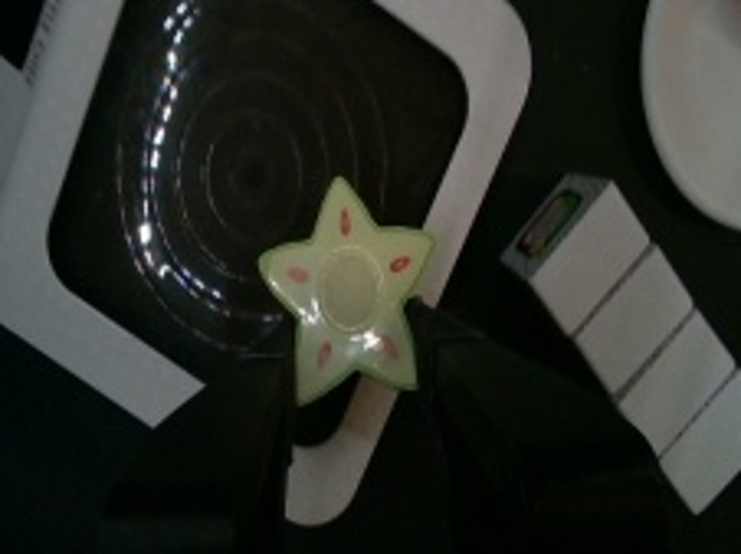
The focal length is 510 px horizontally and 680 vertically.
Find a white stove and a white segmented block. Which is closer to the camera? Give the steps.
White stove: pixel (247, 126), depth ~ 20.0 cm
White segmented block: pixel (627, 332), depth ~ 17.4 cm
Compare the depths: 17.4 < 20.0
Answer: white segmented block
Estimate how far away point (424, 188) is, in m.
0.20
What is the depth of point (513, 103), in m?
0.20
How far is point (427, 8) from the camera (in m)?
0.19
